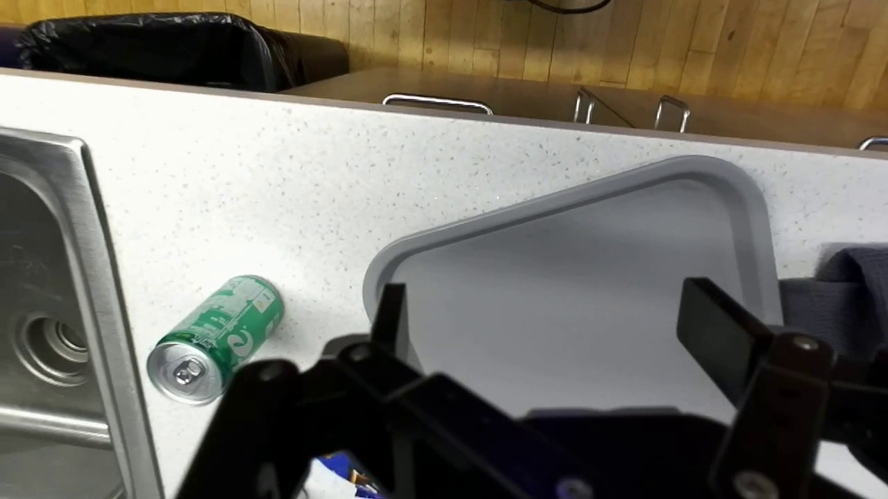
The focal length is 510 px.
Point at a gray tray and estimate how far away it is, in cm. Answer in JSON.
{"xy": [544, 279], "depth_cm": 40.2}
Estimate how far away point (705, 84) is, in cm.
116.4
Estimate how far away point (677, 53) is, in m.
1.145
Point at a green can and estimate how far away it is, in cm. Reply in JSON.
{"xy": [195, 357], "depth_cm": 34.2}
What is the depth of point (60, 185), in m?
0.417
